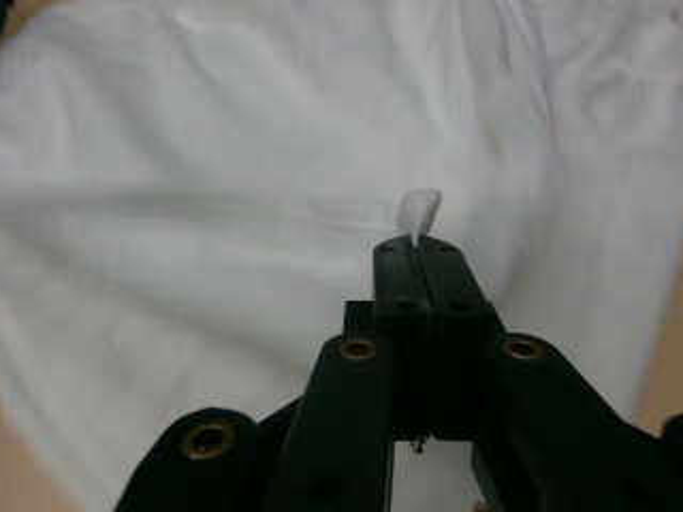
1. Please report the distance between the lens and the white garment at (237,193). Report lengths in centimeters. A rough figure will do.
27 cm
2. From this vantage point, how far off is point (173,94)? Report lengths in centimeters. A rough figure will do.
34 cm
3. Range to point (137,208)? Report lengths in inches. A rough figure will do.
11 in
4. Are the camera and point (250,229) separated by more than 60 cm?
no
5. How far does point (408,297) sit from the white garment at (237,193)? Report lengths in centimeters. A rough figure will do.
21 cm
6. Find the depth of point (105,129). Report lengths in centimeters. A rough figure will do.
32 cm
